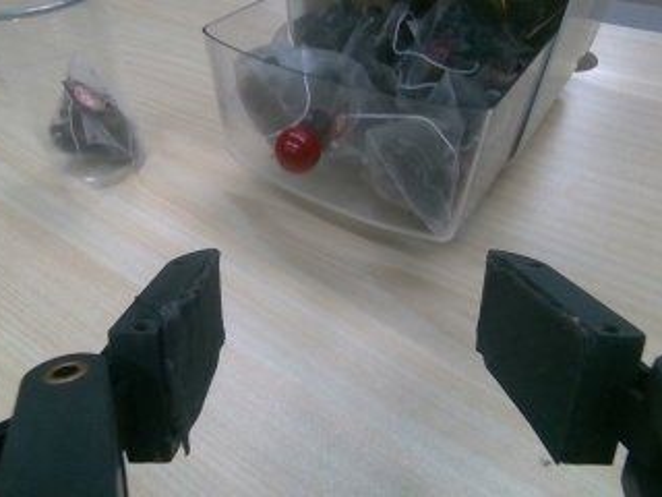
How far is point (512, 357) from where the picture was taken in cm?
8.8

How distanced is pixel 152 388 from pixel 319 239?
0.15 metres

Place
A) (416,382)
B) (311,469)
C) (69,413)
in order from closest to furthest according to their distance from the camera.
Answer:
(69,413), (311,469), (416,382)

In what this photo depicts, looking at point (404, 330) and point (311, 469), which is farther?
point (404, 330)

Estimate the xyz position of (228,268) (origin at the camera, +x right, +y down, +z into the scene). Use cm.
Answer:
(-4.7, 0.9, 20.4)

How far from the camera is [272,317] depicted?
186 millimetres

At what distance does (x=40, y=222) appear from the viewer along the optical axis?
0.22 m

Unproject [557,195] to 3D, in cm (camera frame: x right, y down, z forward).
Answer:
(11.7, -2.7, 23.8)

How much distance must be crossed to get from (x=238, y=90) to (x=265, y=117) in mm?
16

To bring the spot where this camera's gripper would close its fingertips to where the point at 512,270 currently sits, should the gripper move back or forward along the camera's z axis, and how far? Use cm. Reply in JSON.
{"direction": "back", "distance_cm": 2.2}

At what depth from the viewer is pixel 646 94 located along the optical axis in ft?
1.01

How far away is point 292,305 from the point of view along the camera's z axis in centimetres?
19.0

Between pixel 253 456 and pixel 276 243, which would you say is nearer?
pixel 253 456

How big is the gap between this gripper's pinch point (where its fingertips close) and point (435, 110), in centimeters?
7.0

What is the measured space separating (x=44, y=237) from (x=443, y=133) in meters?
0.19

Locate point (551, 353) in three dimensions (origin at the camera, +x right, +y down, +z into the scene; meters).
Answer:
(0.037, 0.017, 0.077)

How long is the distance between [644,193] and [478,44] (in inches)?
4.71

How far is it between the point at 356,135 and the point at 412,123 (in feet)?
0.07

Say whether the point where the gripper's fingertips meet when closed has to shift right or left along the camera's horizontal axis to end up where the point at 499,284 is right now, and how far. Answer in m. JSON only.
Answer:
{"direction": "right", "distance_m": 0.031}

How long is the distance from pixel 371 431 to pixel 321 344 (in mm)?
38

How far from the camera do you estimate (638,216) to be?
0.748 feet

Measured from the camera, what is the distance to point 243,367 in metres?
0.17

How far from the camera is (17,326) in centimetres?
18.1

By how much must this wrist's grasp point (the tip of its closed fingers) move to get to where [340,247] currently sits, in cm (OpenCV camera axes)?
(0.1, -0.7, 10.0)

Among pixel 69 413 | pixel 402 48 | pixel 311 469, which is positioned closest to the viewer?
pixel 69 413

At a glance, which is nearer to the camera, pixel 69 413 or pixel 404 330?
pixel 69 413

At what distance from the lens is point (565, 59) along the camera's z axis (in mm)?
215
